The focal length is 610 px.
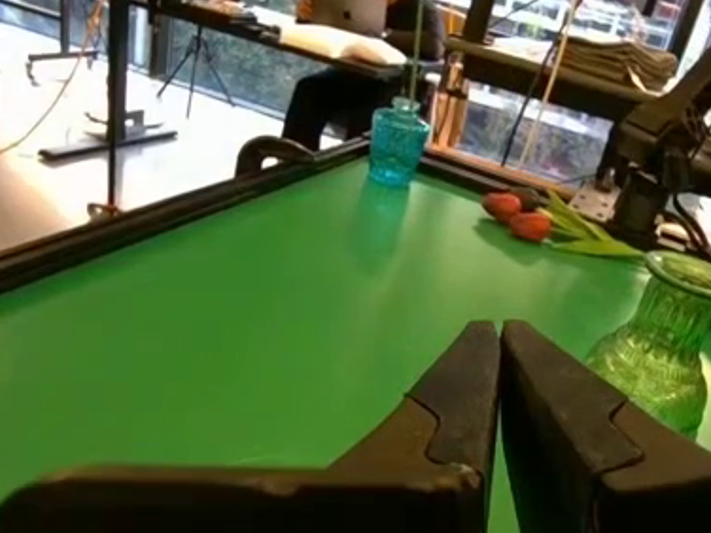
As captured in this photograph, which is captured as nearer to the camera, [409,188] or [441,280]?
[441,280]

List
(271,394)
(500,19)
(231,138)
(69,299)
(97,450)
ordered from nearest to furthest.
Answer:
(97,450) < (271,394) < (69,299) < (500,19) < (231,138)

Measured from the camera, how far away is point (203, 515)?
0.037 m

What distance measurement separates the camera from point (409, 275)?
557 mm

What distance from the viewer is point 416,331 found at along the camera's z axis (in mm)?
474

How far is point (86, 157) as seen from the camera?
323.8cm

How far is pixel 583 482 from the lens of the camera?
59mm

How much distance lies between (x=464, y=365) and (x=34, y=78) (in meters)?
4.630

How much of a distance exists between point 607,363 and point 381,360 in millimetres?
158

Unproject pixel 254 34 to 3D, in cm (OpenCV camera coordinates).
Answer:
(-35.8, -83.9, 224.8)

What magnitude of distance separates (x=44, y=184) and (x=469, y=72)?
2347mm

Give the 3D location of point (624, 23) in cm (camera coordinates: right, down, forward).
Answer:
(57.0, -51.7, 121.3)

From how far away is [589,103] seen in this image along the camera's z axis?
3.581 feet

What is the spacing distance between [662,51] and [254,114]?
3512mm

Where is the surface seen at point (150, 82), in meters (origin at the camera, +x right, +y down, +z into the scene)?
(-1.364, -1.249, 4.299)

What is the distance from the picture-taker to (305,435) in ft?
1.178

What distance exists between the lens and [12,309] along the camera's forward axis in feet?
1.376

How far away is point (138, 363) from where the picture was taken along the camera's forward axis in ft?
1.283

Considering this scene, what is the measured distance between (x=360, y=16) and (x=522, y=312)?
7.506ft

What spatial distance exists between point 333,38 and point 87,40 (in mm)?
2225

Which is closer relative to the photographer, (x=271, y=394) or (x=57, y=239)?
(x=271, y=394)

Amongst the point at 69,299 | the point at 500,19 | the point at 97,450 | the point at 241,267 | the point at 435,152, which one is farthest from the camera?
the point at 500,19
